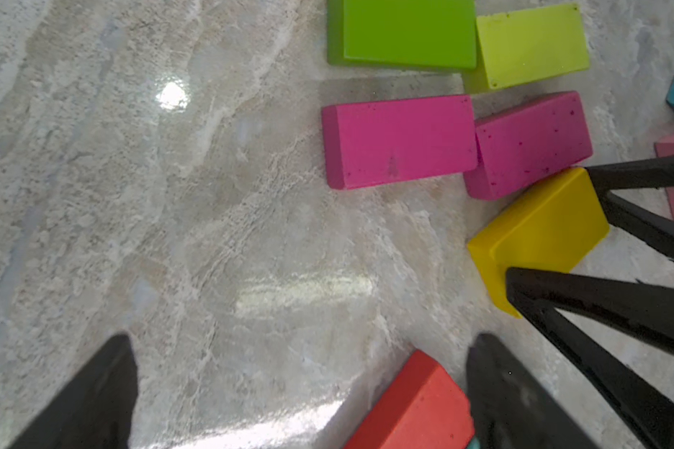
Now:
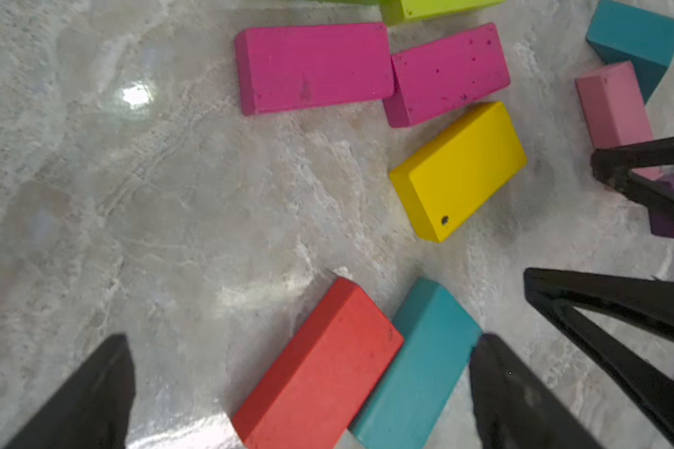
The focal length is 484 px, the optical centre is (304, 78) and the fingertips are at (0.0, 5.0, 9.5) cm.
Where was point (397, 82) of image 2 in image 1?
[480, 154]
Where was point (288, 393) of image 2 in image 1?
out of view
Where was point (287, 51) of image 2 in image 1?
[374, 125]
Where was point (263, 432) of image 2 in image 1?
out of view
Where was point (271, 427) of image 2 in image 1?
out of view
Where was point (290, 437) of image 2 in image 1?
out of view
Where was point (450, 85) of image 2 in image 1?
[533, 158]
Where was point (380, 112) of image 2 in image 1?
[460, 181]
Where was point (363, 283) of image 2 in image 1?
[439, 356]
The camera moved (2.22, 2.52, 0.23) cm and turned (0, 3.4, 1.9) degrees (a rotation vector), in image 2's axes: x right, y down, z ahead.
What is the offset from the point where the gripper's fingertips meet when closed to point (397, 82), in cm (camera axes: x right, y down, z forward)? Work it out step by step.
In image 1: (480, 154)
Lens distortion: small
With the camera's turn undone = (480, 154) rotated by (0, -3.4, -1.9) degrees = (450, 147)
Disparity in y = 147 - 82 = 65 px
Pixels from centre = 147 - 78 = 69 px
Depth = (focal length · move down - pixels from centre · move ahead) / disparity = (484 · 2.52 - 69 · 0.23) / 65 = (1219.68 - 15.87) / 65 = 1203.81 / 65 = 18.5 cm
Right of the camera = (x - centre x) · depth / focal length = (397 - 304) · 18.5 / 484 = 3.6 cm
Down from the camera = (y - centre y) · depth / focal length = (82 - 78) · 18.5 / 484 = 0.2 cm
From the fingertips = (right, down, depth) - fingertips = (3.6, 0.2, 18.5) - (0.0, 5.0, 9.5) = (3.6, -4.8, 9.0) cm
Is that point where the fingertips would close? no
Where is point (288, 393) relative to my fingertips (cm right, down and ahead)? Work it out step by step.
In image 1: out of view, so can't triangulate
Depth by eye ≈ 16.3 cm
Right of the camera ≈ -0.5 cm
Down from the camera ≈ 9.9 cm
From the fingertips = (right, down, depth) - fingertips = (-0.5, 9.9, 16.3) - (0.0, 5.0, 9.5) = (-0.5, 4.9, 6.8) cm
Is that point where the fingertips would close? no
